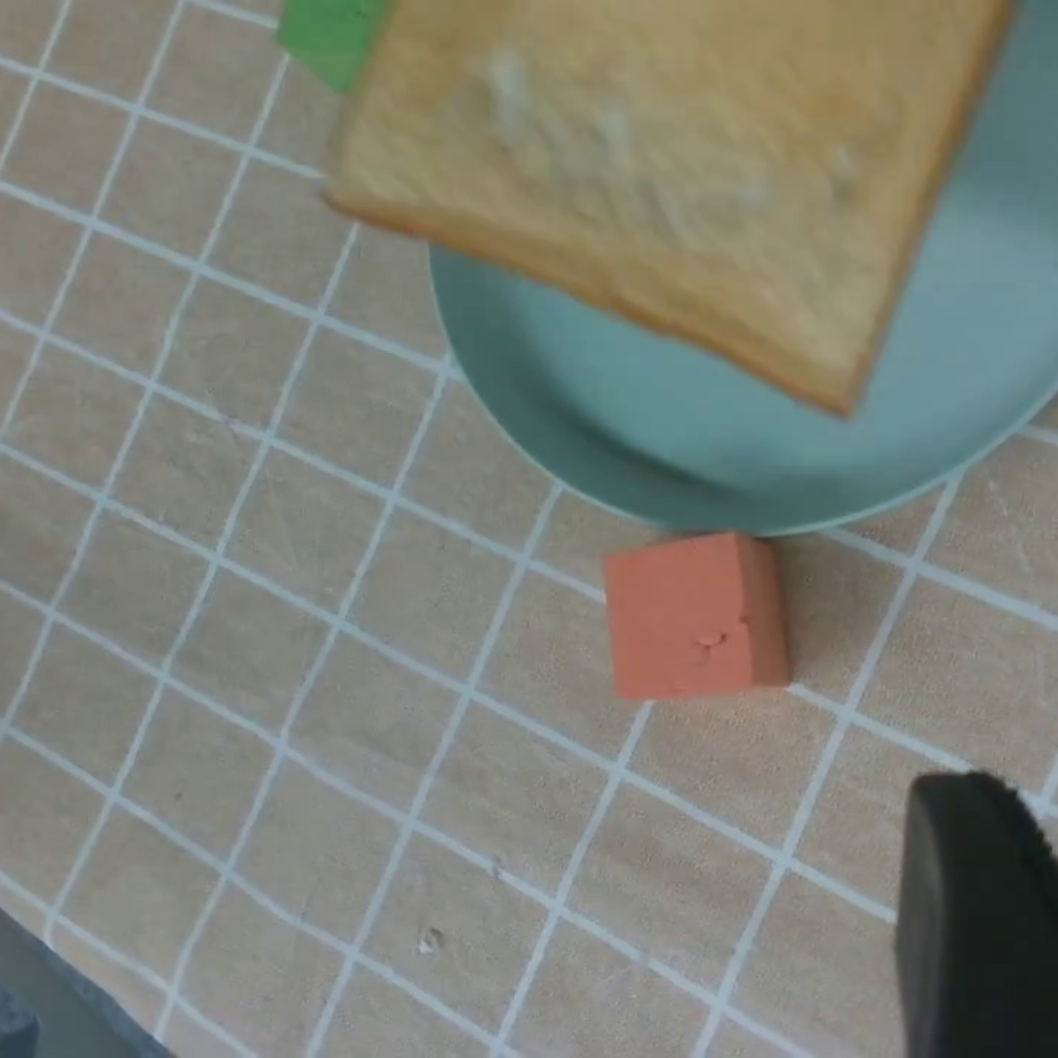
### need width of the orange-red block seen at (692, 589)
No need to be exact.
44 millimetres

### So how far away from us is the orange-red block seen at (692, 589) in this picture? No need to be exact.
311 millimetres

